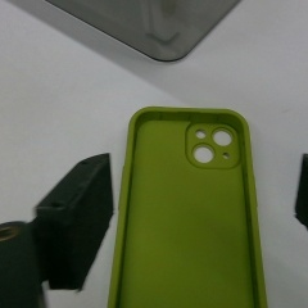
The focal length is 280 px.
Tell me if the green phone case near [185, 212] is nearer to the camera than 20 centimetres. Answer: yes
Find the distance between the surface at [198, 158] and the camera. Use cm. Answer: Close to 17.8 centimetres.
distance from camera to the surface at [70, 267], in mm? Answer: I'd estimate 70 millimetres.
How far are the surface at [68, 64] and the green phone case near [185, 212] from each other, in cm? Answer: It comes to 14.5 centimetres.
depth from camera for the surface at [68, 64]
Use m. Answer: It's about 0.221 metres away.
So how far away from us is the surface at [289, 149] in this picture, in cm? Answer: The depth is 17.7 centimetres.
